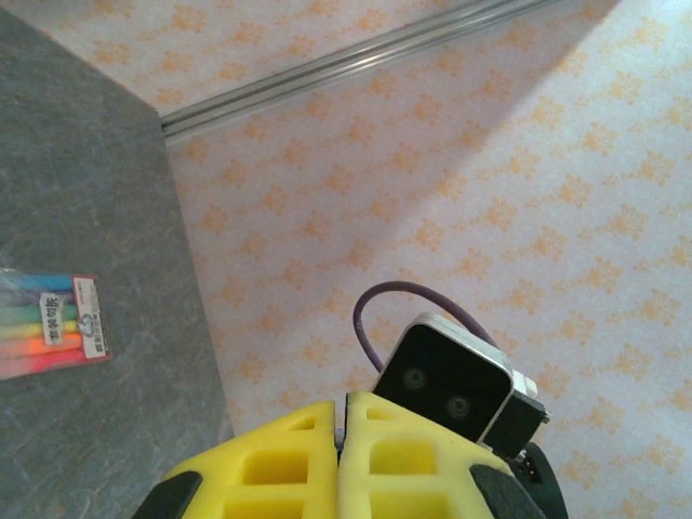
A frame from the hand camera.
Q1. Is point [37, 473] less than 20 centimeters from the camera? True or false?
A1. false

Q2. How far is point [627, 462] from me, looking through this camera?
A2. 66.2 centimeters

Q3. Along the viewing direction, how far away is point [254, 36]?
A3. 65.7 centimeters

